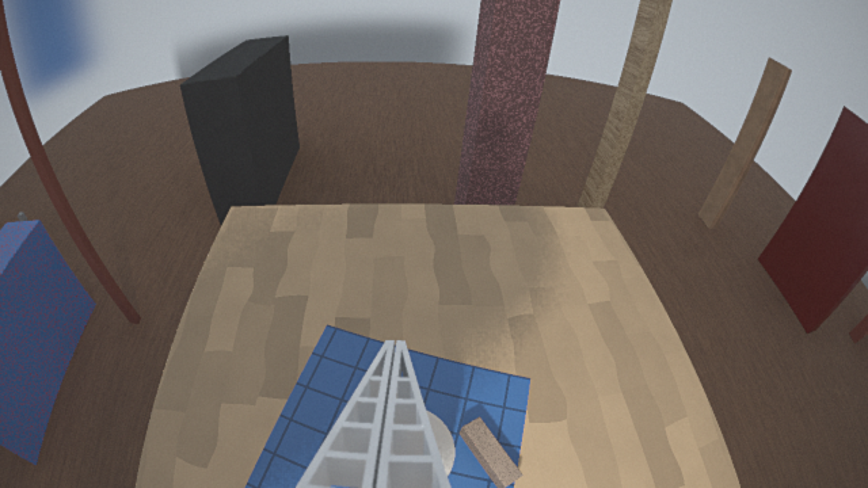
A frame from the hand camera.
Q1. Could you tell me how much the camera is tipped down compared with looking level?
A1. 43°

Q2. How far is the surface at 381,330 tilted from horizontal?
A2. 0°

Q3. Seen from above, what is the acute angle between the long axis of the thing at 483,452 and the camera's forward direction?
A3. 35°

